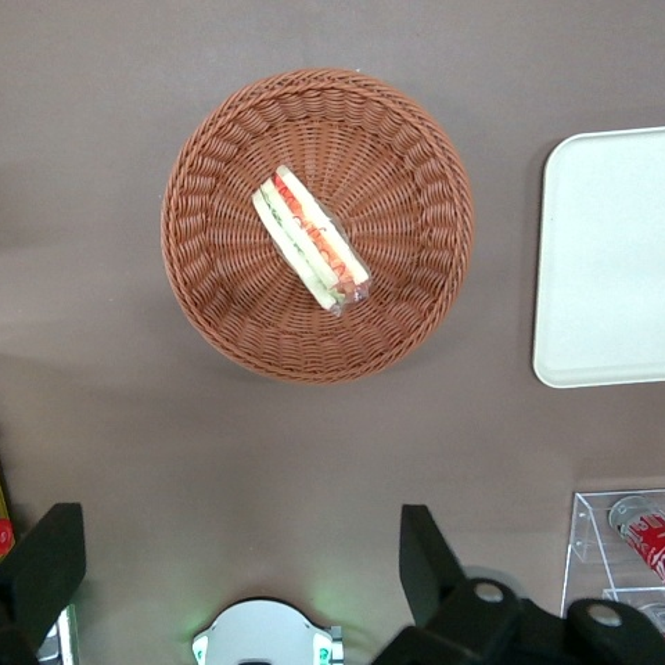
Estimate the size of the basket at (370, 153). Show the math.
Real size: about 28.9 cm
Edge pixels: (317, 69), (317, 383)
Apparent size = 383 - 69 = 314 px
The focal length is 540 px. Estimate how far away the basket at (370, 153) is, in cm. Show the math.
Depth = focal length * real size / apparent size = 540 * 28.9 / 314 = 49.7 cm
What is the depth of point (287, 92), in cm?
45.9
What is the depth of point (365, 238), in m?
0.542
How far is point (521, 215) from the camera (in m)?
0.545
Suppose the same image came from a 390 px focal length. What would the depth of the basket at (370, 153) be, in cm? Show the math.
Depth = focal length * real size / apparent size = 390 * 28.9 / 314 = 35.9 cm
